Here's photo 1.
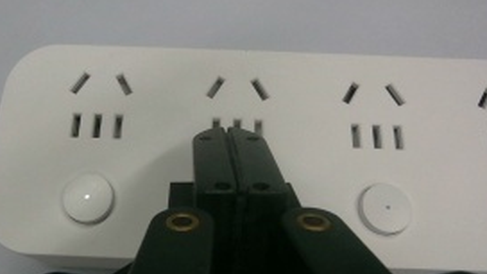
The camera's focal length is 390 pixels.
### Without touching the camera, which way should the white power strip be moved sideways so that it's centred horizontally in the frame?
Left

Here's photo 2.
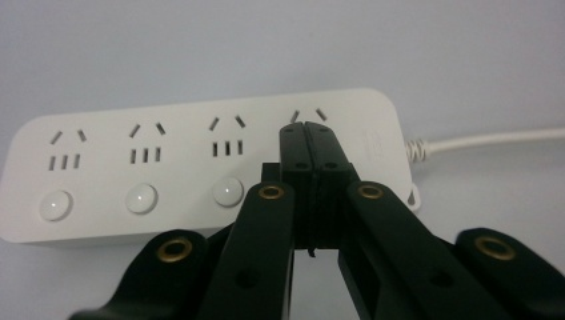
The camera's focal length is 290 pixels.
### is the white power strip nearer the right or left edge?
Left

